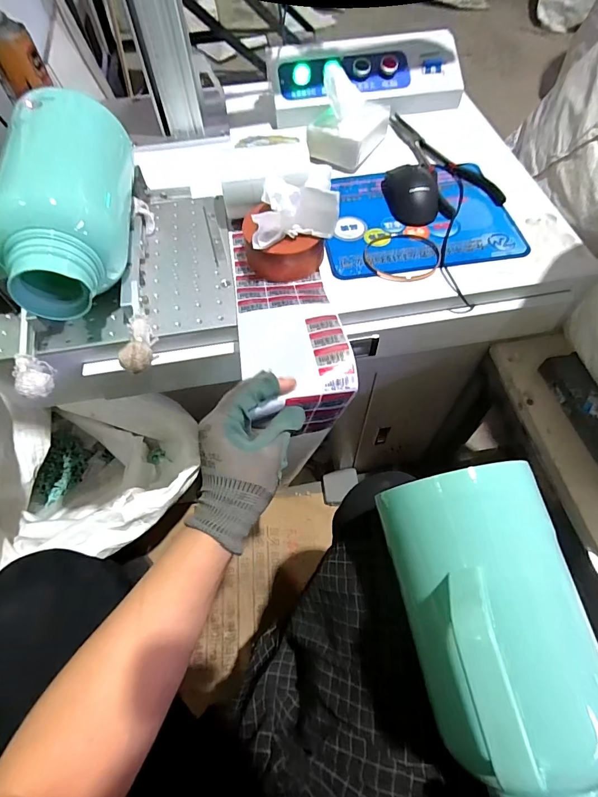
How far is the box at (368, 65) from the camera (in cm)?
67.4
